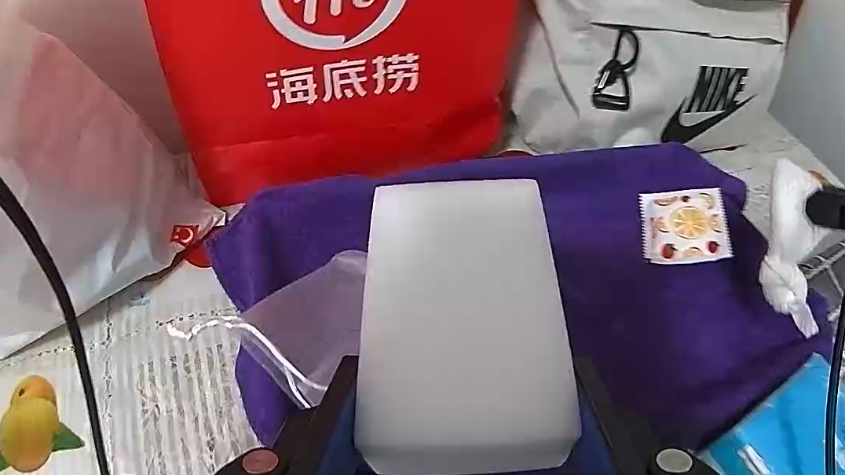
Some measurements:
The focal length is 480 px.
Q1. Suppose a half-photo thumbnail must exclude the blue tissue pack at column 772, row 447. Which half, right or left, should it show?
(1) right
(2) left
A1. 2

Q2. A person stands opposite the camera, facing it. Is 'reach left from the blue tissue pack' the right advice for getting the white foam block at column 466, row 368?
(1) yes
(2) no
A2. 2

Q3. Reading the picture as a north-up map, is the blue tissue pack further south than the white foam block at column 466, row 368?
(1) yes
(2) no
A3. 1

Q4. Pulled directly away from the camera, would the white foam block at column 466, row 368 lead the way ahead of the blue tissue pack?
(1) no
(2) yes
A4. 1

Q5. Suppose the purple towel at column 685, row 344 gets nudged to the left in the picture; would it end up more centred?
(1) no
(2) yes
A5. 2

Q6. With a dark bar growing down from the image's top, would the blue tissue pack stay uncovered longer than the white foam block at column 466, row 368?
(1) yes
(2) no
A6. 1

